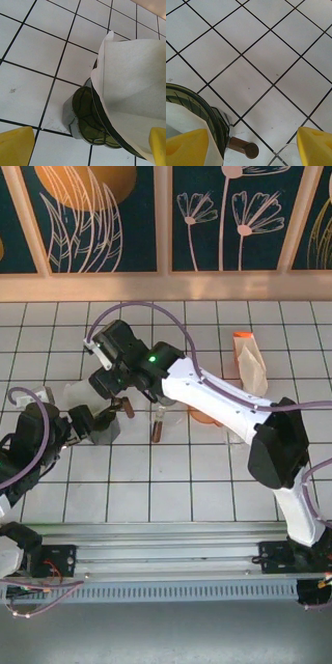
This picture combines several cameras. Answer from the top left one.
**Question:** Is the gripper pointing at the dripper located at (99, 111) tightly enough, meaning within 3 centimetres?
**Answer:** Yep.

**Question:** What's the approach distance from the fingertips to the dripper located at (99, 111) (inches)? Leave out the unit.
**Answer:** 0.2

